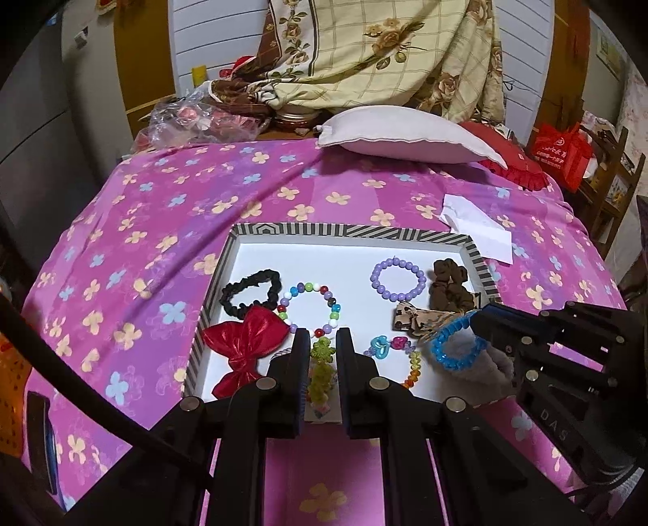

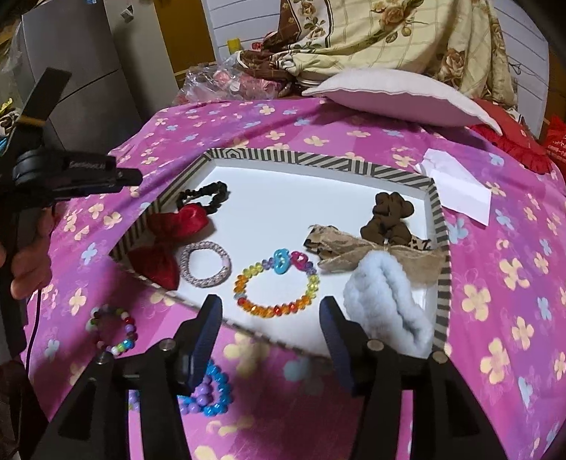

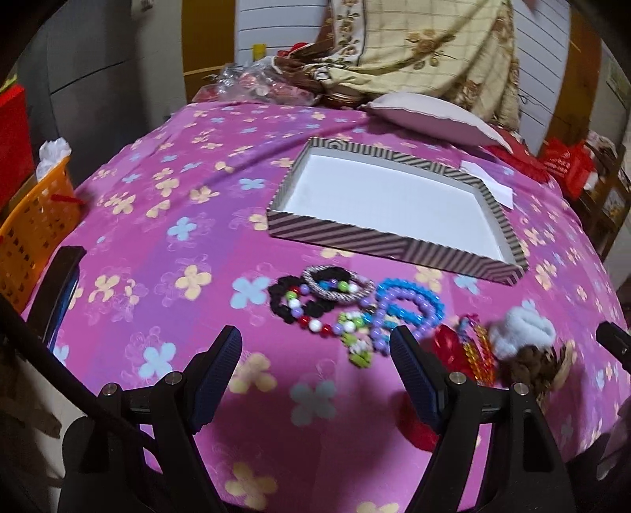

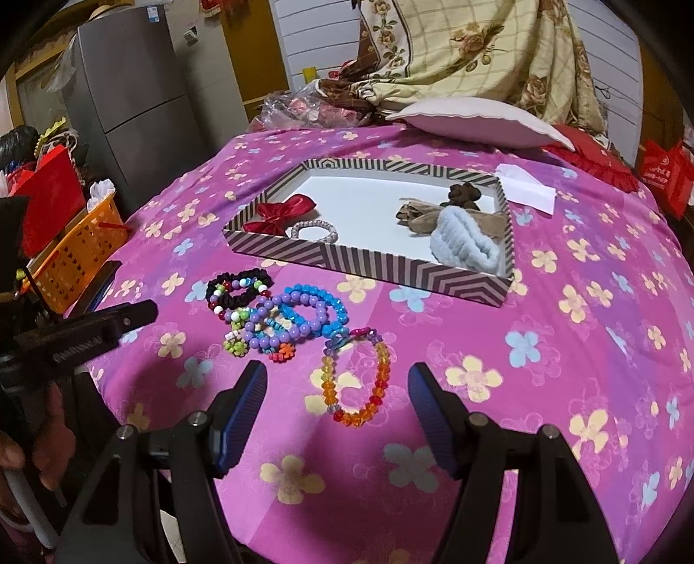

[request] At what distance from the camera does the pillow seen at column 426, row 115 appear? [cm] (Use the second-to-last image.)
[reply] 45.6 centimetres
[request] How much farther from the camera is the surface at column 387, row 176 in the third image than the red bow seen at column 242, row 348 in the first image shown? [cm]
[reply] 15.8 centimetres
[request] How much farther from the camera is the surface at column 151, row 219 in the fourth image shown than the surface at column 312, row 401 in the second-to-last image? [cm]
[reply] 35.8 centimetres
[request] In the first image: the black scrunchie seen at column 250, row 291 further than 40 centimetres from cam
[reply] no
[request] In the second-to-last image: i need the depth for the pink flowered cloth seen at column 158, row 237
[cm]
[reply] 25.7 centimetres
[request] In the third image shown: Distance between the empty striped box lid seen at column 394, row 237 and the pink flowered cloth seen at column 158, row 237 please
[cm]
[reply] 27.8 centimetres
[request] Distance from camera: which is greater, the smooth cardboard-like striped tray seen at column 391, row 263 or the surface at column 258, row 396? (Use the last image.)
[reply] the smooth cardboard-like striped tray seen at column 391, row 263
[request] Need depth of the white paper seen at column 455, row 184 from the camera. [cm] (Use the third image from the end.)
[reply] 25.4 centimetres
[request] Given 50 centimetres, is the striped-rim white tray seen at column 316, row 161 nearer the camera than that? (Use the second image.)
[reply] yes
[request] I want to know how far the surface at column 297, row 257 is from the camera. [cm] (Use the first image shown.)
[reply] 31.9 centimetres
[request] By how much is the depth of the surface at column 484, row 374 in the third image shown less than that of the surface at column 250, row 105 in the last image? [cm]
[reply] 101.0 centimetres
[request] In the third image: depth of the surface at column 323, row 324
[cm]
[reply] 19.2 centimetres
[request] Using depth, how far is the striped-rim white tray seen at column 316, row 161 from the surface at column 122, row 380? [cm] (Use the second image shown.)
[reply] 29.6 centimetres
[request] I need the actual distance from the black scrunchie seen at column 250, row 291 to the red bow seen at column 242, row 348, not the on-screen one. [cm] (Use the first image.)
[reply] 8.3 centimetres
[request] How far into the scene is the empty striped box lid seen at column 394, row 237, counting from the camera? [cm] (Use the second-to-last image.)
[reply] 23.3 centimetres
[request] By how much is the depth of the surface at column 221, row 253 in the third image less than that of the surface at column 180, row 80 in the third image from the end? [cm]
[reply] 84.4 centimetres
